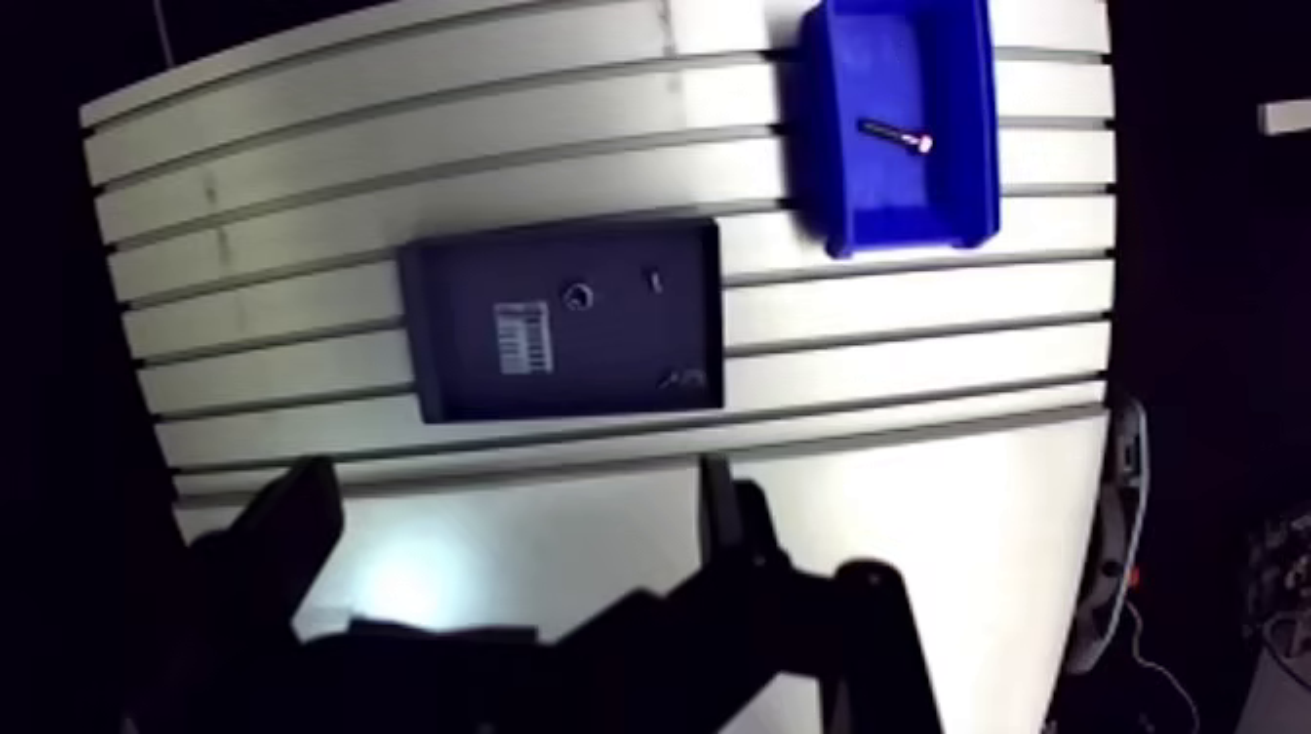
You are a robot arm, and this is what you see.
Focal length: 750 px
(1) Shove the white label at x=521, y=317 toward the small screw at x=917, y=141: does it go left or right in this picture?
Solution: Right.
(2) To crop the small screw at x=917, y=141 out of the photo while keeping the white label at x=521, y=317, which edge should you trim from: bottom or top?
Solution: Top.
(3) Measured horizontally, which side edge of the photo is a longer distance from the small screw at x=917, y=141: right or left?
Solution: Left.
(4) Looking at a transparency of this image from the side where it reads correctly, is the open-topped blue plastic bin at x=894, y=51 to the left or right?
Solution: Right.
